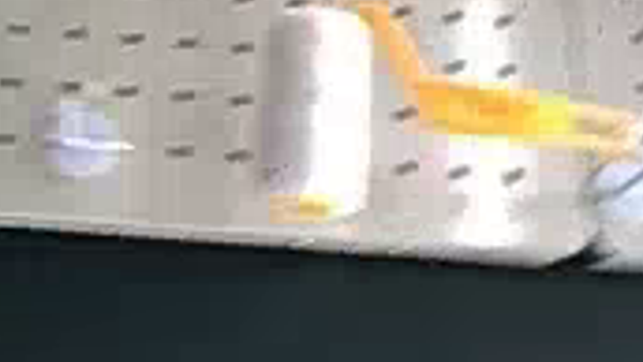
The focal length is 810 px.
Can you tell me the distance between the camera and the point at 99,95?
398mm

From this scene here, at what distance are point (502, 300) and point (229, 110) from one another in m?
0.181

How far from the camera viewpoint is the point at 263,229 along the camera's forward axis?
410mm

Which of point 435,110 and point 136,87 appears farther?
point 136,87

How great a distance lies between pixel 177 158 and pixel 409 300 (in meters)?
0.149

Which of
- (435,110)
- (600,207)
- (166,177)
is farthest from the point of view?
(600,207)

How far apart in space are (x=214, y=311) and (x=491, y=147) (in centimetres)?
16.9

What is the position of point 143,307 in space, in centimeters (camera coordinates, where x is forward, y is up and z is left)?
(43.1, -6.7, 9.5)

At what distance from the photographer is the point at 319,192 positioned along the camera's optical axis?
310 millimetres

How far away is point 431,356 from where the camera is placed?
0.455 m

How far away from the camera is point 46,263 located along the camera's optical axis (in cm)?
42.7

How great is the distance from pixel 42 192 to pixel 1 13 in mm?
97

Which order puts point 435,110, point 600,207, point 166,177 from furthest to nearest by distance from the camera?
point 600,207, point 166,177, point 435,110

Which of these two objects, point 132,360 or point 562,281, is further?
point 562,281

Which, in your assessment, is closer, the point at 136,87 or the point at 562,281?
the point at 136,87

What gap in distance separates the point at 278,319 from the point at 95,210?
11.6 cm

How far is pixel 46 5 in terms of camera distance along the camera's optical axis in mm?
399

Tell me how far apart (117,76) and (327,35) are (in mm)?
133

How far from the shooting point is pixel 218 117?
0.411 meters

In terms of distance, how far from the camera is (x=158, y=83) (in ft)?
1.333

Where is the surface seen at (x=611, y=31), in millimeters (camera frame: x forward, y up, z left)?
(476, 86, -161)

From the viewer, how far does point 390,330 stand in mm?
453

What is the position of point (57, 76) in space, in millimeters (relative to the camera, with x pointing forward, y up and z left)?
(395, 52, 133)
